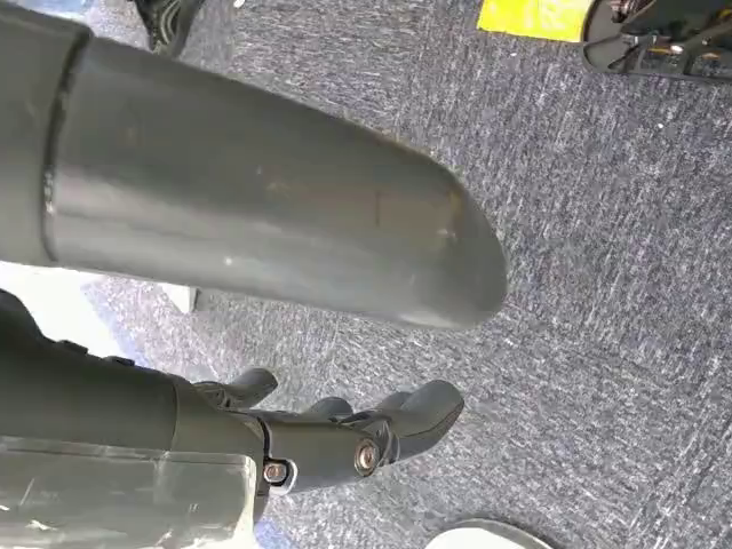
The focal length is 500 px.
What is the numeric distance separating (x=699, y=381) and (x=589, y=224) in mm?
202

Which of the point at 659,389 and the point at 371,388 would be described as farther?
the point at 371,388

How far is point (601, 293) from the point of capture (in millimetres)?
605

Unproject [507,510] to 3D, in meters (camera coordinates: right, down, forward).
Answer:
(0.202, 0.341, 0.725)

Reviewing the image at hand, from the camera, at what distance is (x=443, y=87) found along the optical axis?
720 mm

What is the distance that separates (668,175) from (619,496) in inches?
15.01

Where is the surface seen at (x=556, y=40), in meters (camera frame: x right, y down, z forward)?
(0.227, -0.280, 0.609)

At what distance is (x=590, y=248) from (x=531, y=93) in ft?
0.678

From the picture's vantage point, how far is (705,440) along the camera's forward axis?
55.0cm

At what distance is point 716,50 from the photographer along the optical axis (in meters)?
0.472

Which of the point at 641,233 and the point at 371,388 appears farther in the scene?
the point at 371,388

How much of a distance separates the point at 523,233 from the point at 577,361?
174mm

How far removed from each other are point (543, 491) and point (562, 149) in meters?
0.451

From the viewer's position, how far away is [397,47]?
0.766m

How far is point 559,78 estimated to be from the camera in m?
0.609

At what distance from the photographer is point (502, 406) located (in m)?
0.716

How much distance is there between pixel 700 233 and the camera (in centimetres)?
53.0

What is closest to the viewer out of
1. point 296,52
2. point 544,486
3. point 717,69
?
point 717,69

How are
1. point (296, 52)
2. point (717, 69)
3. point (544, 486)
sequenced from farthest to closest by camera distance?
point (296, 52) → point (544, 486) → point (717, 69)

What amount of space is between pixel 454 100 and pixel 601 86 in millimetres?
195

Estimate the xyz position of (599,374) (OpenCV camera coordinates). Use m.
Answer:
(0.281, 0.121, 0.617)

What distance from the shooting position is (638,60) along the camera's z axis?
0.530 m
